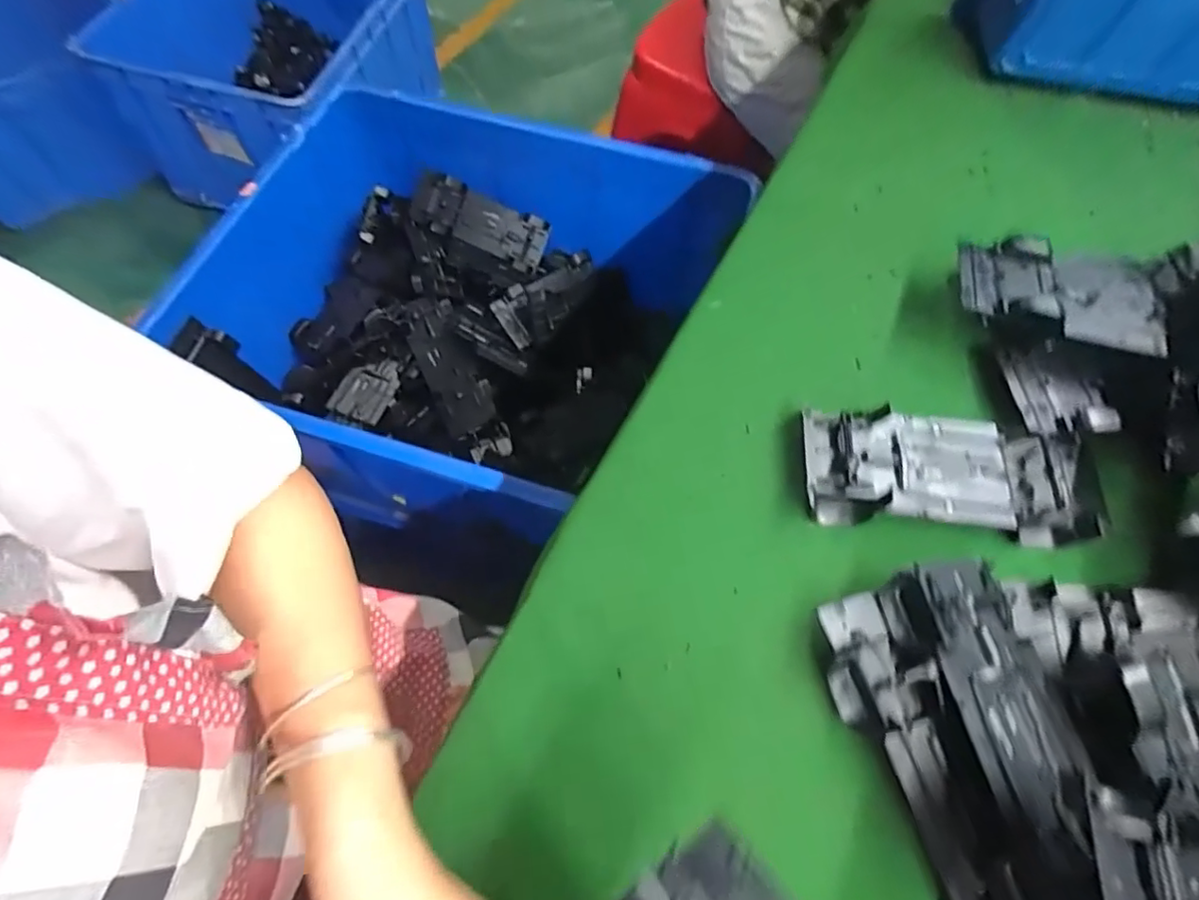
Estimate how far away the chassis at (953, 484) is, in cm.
36.7
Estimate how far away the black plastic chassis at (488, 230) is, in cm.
85.8
